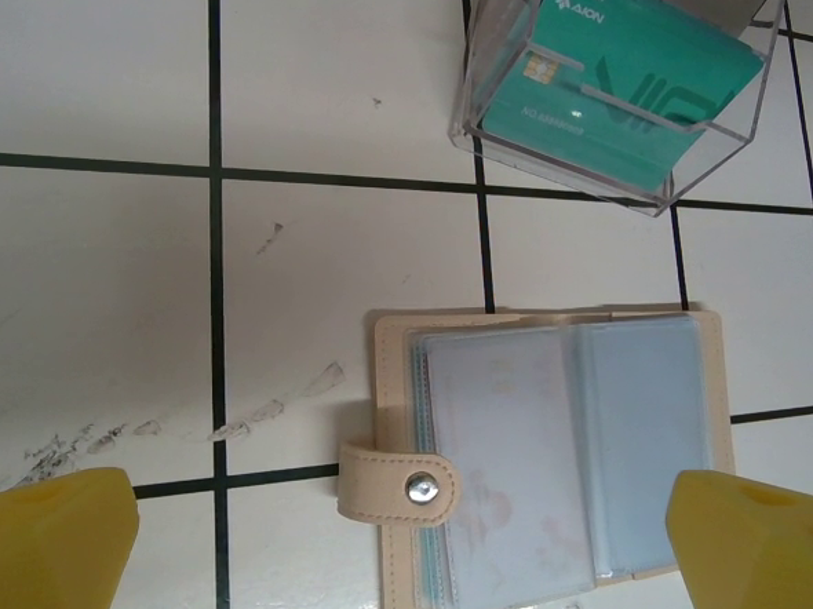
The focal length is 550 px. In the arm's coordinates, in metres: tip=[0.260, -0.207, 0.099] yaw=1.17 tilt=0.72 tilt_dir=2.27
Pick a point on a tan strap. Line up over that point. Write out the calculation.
Tan strap: pixel (374, 478)
Where the gripper would land: (296, 444)
Offset right in the image ≈ 0.018 m
Offset up in the image ≈ -0.009 m
Image right, in the arm's axes = (cos(yaw), sin(yaw)) = (cos(1.17), sin(1.17)) = (0.390, 0.921)
Image up, in the arm's axes = (-sin(yaw), cos(yaw)) = (-0.921, 0.390)
Move = offset right · image right + offset up · image up = 0.018 · (0.390, 0.921) + (-0.009) · (-0.921, 0.390) = (0.015, 0.013) m
Target = tip + move = (0.260, -0.207) + (0.015, 0.013) = (0.275, -0.194) m
Length of the move = √(0.015² + 0.013²) = 0.01985 m
Lined up before the move (within 0.02 m)? 0.01985 < 0.02, so yes
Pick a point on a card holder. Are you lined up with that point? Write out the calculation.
Card holder: pixel (521, 496)
Where the gripper would land: (296, 444)
Offset right in the image ≈ 0.079 m
Offset up in the image ≈ -0.021 m
Image right, in the arm's axes = (cos(yaw), sin(yaw)) = (cos(1.17), sin(1.17)) = (0.390, 0.921)
Image up, in the arm's axes = (-sin(yaw), cos(yaw)) = (-0.921, 0.390)
Move = offset right · image right + offset up · image up = 0.079 · (0.390, 0.921) + (-0.021) · (-0.921, 0.390) = (0.050, 0.065) m
Target = tip + move = (0.260, -0.207) + (0.050, 0.065) = (0.310, -0.142) m
Length of the move = √(0.050² + 0.065²) = 0.082 m
Lined up (within 0.02 m)? 0.082 ≥ 0.02, so no
